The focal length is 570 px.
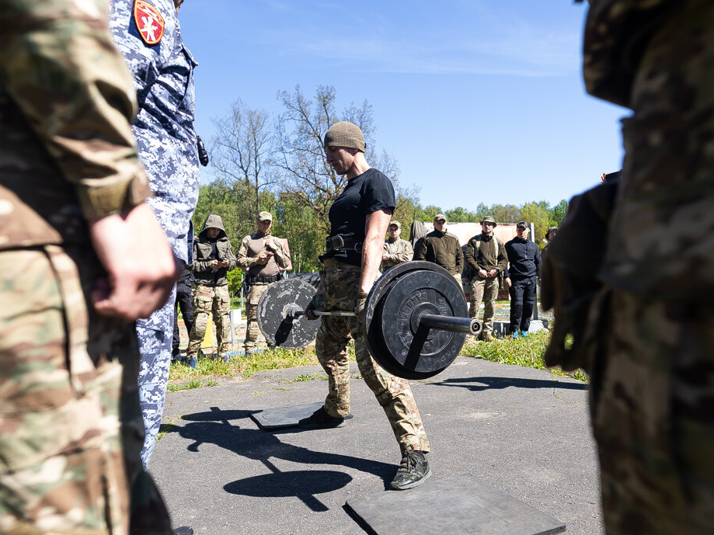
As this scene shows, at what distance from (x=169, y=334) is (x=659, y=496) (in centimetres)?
169

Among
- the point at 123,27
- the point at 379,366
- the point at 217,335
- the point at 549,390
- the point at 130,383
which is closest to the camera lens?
the point at 130,383

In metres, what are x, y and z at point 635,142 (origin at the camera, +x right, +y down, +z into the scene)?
(0.41, -0.19, 0.85)

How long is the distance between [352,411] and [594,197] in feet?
13.2

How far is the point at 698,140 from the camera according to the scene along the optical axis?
0.72m

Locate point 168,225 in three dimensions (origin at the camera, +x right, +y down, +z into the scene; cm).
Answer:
(-67, -15, 206)

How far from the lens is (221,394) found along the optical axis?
19.3 ft

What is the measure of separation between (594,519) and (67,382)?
7.88ft

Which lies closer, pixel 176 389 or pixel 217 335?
pixel 176 389

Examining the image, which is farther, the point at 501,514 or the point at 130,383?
the point at 501,514

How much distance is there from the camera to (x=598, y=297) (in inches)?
34.9

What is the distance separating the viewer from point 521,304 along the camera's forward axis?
32.4 feet

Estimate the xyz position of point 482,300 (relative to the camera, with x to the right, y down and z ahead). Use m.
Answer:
(2.32, 0.62, 10.56)

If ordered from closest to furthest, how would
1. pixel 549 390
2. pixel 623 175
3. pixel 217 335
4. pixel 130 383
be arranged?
1. pixel 623 175
2. pixel 130 383
3. pixel 549 390
4. pixel 217 335

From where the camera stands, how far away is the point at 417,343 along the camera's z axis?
9.67 ft

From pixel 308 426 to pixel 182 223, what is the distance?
8.63 ft

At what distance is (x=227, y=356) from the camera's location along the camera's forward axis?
815 cm

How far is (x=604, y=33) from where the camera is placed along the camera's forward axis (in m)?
0.89

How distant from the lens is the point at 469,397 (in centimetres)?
517

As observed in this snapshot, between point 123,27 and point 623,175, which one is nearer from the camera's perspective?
point 623,175

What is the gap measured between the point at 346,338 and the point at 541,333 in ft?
22.0

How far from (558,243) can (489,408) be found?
3.97 metres

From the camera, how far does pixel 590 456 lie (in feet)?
11.1
